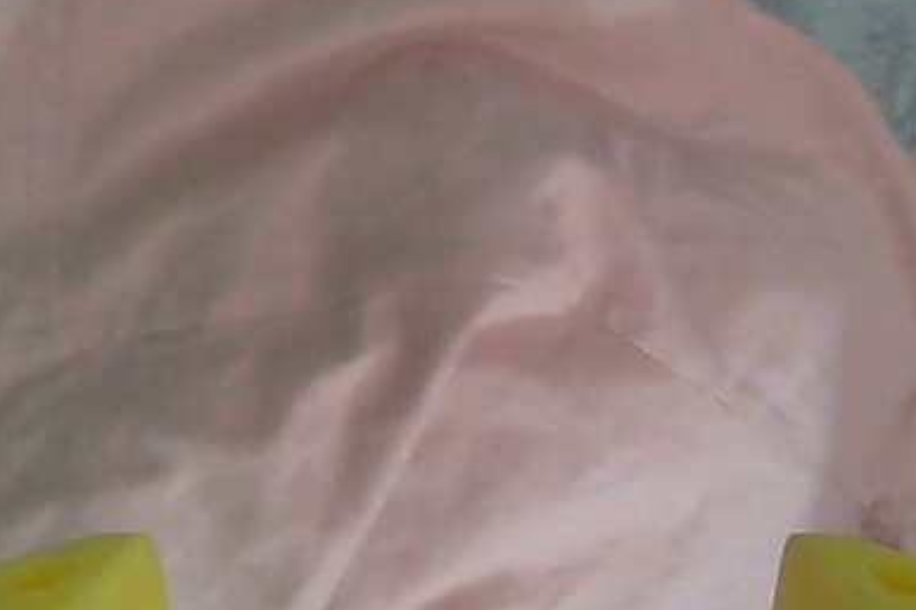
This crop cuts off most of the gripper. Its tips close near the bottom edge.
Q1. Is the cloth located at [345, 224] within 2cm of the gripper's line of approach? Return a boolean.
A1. False

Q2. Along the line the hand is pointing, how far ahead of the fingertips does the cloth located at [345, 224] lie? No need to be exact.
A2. 13cm.

